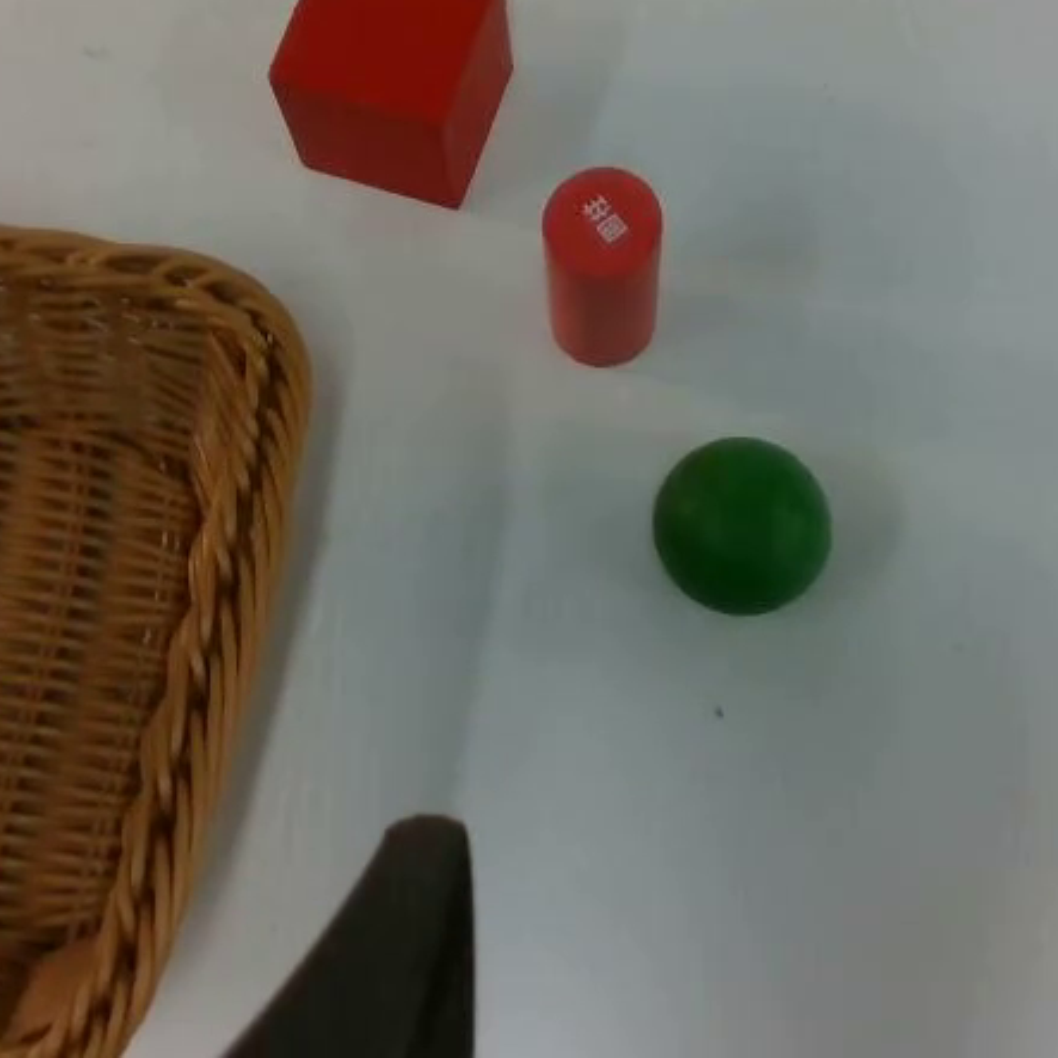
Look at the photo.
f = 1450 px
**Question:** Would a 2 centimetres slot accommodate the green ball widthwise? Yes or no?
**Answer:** no

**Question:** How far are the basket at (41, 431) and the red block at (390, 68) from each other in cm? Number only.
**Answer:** 13.2

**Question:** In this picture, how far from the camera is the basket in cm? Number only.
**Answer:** 38.8

